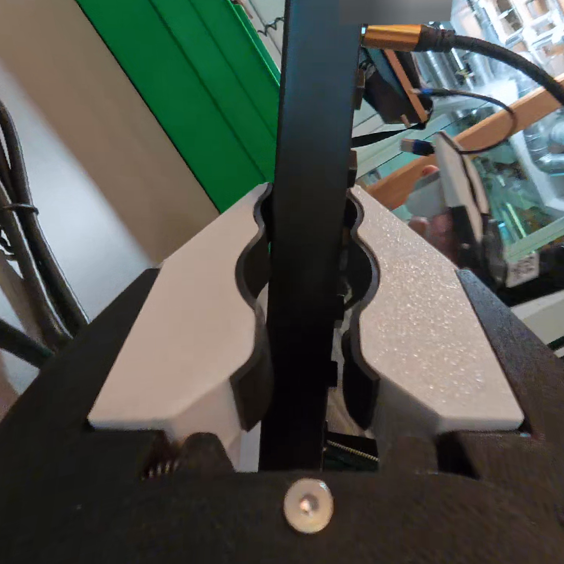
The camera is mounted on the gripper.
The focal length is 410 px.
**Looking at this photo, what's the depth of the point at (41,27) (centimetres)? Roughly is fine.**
24 cm

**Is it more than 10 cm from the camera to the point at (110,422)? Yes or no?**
no

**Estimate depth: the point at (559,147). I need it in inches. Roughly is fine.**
146 in

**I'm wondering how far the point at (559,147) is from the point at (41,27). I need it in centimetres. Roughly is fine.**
470 cm

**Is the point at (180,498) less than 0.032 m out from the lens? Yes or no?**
no

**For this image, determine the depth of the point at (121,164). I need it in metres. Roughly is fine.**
0.25 m

